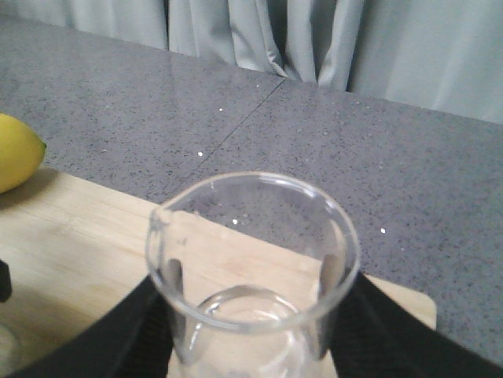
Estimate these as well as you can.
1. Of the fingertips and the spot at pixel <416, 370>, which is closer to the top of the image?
The fingertips.
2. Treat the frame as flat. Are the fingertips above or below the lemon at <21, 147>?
Below.
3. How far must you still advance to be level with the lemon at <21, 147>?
17.1 cm.
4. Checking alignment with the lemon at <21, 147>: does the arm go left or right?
Left.
